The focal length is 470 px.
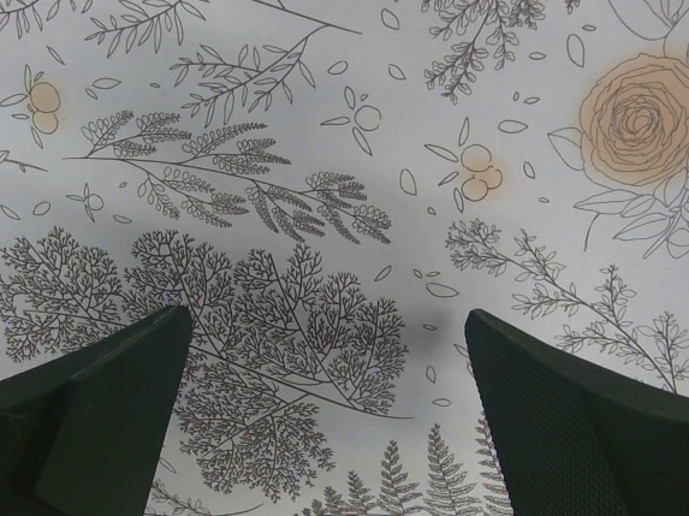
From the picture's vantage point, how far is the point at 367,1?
5.57 inches

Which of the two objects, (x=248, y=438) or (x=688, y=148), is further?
(x=248, y=438)

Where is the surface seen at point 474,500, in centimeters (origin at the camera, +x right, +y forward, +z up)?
(5.1, 18.4, -9.5)

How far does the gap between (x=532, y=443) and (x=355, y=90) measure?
4.30 inches

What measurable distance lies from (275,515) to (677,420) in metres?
0.166

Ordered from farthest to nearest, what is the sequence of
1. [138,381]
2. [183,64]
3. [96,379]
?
1. [183,64]
2. [138,381]
3. [96,379]

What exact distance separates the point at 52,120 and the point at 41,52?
2.1 cm

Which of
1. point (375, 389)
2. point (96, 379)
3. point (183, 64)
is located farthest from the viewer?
point (375, 389)

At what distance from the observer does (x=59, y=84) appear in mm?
150

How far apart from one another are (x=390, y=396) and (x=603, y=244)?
8.9 centimetres

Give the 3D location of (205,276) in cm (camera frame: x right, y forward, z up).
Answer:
(-4.9, 16.5, -0.6)

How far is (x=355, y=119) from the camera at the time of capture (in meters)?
0.150

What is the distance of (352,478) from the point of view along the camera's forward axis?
0.601ft

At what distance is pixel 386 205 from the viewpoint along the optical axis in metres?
0.156

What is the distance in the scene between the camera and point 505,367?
4.60 inches

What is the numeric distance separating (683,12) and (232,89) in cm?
13.5

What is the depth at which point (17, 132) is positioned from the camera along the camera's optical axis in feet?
0.506

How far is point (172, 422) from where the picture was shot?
7.08 inches

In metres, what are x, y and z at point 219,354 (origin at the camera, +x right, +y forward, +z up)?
(-0.046, 0.172, -0.035)

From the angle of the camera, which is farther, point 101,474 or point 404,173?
point 404,173

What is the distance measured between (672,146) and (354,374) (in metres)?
0.128

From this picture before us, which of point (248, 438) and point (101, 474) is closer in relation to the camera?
point (101, 474)

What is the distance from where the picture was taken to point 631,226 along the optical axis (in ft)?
0.510
